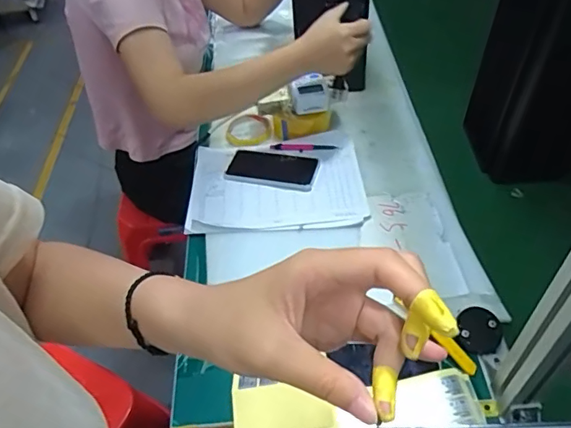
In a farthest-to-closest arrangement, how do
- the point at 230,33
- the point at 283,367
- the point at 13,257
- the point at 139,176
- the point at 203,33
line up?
the point at 139,176 > the point at 230,33 > the point at 203,33 > the point at 13,257 > the point at 283,367

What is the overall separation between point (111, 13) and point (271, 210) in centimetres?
41.7

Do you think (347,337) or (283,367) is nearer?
(283,367)

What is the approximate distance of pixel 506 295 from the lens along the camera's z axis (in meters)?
0.734

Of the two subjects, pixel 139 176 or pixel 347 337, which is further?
pixel 139 176

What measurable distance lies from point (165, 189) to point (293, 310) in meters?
1.431

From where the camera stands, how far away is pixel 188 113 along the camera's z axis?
838 mm

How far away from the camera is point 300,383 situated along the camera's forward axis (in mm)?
236

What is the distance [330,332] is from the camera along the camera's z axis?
0.270m

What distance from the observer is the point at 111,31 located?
844mm

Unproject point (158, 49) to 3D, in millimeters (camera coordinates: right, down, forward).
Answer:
(-212, -273, 823)

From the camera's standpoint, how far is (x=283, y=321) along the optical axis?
0.796ft

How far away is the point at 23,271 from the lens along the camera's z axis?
0.368 meters

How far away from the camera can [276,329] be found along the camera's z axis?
0.788 feet

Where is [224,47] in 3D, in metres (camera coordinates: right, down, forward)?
(-0.151, -0.413, 1.234)

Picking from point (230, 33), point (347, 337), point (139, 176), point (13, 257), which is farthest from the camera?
point (139, 176)

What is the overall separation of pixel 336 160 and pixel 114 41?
44.1 centimetres

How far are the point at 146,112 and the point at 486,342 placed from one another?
790mm

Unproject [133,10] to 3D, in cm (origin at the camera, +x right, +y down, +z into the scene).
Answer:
(-24.7, -33.1, 80.6)

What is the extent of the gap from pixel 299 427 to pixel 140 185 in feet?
3.876

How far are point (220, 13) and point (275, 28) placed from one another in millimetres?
145

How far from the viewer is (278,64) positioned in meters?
0.789
